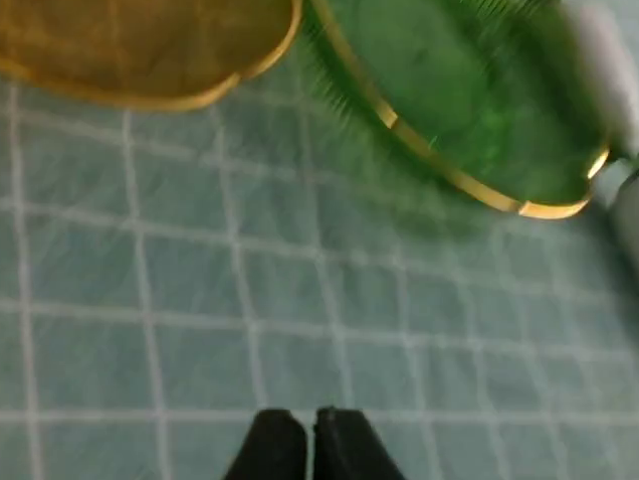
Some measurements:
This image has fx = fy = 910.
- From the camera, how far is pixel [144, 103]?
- 348mm
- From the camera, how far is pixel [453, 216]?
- 512mm
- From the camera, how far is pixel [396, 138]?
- 483mm
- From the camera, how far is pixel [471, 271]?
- 506mm
